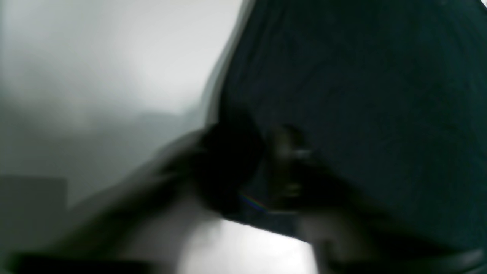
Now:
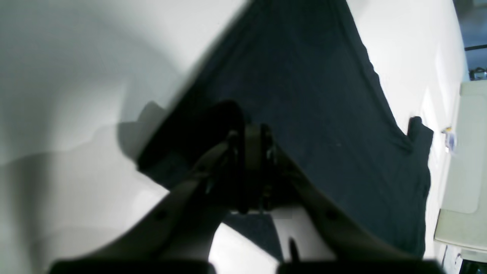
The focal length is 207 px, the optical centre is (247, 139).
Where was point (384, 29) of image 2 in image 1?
out of view
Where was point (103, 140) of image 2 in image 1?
[152, 18]
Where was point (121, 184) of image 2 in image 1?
[185, 71]
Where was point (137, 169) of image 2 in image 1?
moved
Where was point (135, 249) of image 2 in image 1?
on the gripper
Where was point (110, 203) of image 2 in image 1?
[179, 94]
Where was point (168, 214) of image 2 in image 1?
on the gripper
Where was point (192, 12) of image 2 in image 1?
out of view
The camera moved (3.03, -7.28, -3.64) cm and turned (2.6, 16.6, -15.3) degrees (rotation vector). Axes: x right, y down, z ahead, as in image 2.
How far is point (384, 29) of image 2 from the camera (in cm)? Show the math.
Same point in image 1: out of view, so can't triangulate
Depth ≈ 37.3 cm
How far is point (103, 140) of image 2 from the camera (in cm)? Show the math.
Same point in image 1: (152, 18)
Lens distortion: small
With the camera's turn undone = (152, 18) rotated by (-2.6, -16.6, 15.3) degrees = (114, -21)
Disparity in y = -21 - 140 = -161 px
Pixels from centre = -21 - 139 = -160 px
Depth = (focal length × move down - pixels from centre × move ahead) / disparity = (207 × (-7.28) - (-160) × (-3.64)) / (-161) = (-1506.96 - 582.4) / (-161) = -2089.36 / (-161) = 13.0 cm
